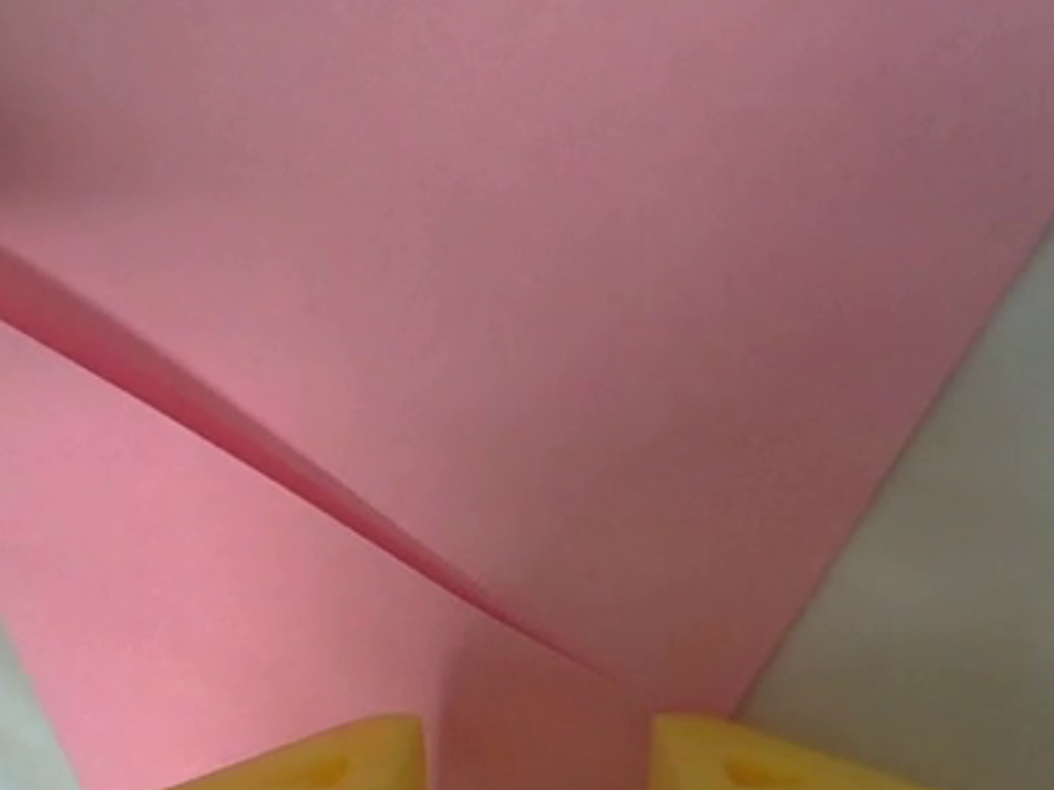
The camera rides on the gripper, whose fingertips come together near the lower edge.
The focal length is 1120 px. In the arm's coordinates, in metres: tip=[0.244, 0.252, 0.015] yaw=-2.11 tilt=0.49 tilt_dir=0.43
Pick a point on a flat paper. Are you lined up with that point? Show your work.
Flat paper: at (562, 80)
Where the gripper would land: (570, 730)
Gap right in the picture ≈ 0.000 m
Gap up in the picture ≈ 0.057 m
Picture right, in the arm's axes = (cos(yaw), sin(yaw)) = (cos(-2.11), sin(-2.11)) = (-0.513, -0.858)
Picture up, in the arm's axes = (-sin(yaw), cos(yaw)) = (0.858, -0.513)
Move = gap right · picture right + gap up · picture up = 0.000 · (-0.513, -0.858) + 0.057 · (0.858, -0.513) = (0.049, -0.029) m
Target = tip + move = (0.244, 0.252) + (0.049, -0.029) = (0.293, 0.223) m
Length of the move = √(0.049² + (-0.029)²) = 0.057 m
Lined up (within 0.02 m)? 0.057 ≥ 0.02, so no
